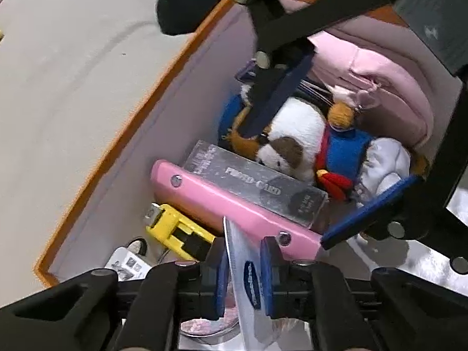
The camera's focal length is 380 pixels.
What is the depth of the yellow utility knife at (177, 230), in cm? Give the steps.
Physical span: about 2.2 cm
Edges: (165, 249), (187, 216)
Span in pixels = sqrt((187 - 165)^2 + (249 - 216)^2) = 40 px
Depth = focal length * physical span / span in pixels = 380 * 2.2 / 40 = 20.9 cm
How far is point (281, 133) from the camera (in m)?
0.216
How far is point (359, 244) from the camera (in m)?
0.237
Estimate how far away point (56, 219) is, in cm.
30.8
